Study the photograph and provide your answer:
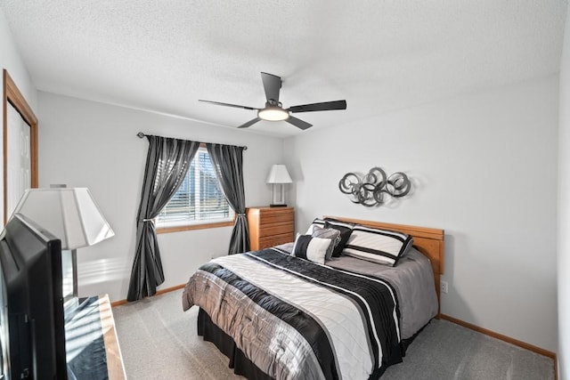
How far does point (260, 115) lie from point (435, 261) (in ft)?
8.00

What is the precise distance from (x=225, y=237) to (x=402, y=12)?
11.8ft

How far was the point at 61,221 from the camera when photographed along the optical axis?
1.21 meters

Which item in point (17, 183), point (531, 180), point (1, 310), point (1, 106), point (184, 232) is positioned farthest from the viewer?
point (184, 232)

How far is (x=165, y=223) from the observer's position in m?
3.60

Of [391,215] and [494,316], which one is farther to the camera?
[391,215]

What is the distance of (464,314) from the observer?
2.73 meters

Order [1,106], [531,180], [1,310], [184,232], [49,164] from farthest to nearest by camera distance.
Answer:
[184,232] > [49,164] > [531,180] > [1,106] > [1,310]

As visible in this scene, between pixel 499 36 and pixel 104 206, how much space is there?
400 centimetres

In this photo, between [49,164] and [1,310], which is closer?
[1,310]

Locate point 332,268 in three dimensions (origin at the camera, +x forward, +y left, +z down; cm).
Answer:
(258, -48, 78)

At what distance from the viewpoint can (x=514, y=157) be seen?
2414mm

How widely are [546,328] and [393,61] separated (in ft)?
8.73

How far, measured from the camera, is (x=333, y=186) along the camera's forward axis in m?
3.99

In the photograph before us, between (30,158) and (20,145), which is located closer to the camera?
(20,145)

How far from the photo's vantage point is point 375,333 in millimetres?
1840

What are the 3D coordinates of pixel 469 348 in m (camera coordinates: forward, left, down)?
(2.36, -1.69, 1.45)

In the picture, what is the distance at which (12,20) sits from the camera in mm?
1540

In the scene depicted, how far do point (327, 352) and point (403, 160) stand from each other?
2.46 metres

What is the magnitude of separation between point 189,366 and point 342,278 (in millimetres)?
1461

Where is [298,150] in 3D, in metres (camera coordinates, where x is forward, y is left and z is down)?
(4.59, -0.25, -0.70)

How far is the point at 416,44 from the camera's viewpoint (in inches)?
70.2

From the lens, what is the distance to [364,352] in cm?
171
